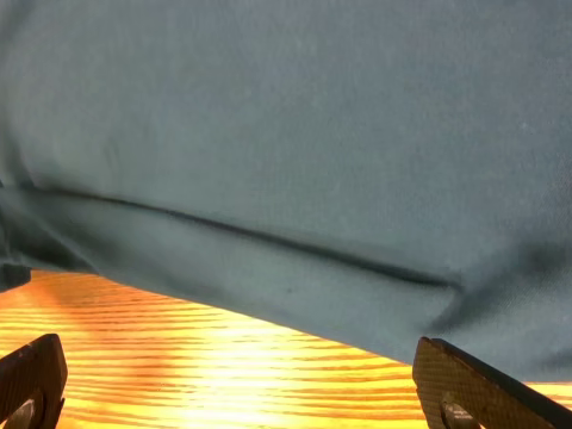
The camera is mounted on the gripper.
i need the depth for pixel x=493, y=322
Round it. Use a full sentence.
The estimated depth of pixel x=493, y=322 from the camera is 10 in.
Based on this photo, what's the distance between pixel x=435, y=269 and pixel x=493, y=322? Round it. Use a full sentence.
The real-world distance between pixel x=435, y=269 and pixel x=493, y=322 is approximately 2 in.
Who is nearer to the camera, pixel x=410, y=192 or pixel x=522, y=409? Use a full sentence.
Of the two, pixel x=410, y=192 and pixel x=522, y=409, the one nearest the camera is pixel x=522, y=409.
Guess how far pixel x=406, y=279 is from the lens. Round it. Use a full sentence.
Along the camera's viewing axis, pixel x=406, y=279 is 10 in out.
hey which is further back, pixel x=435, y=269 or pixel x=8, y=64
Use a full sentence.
Out of pixel x=435, y=269 and pixel x=8, y=64, the one further from the camera is pixel x=8, y=64.
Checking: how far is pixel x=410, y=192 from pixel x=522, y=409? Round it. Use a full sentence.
As the crow flies, pixel x=410, y=192 to pixel x=522, y=409 is 7 in.
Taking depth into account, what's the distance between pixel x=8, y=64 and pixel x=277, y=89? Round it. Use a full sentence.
In the real scene, pixel x=8, y=64 and pixel x=277, y=89 are separated by 9 in, point to point.
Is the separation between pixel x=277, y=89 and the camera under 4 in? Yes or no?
no
